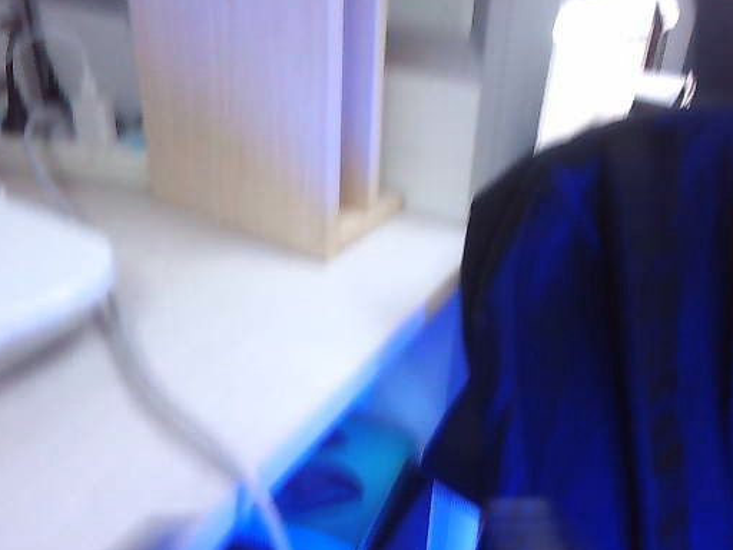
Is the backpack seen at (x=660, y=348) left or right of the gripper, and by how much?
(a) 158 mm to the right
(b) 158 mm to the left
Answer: (a) 158 mm to the right
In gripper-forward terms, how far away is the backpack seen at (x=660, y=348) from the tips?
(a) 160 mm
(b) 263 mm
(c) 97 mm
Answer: (b) 263 mm
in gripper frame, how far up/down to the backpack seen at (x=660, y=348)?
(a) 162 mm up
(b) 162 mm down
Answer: (b) 162 mm down
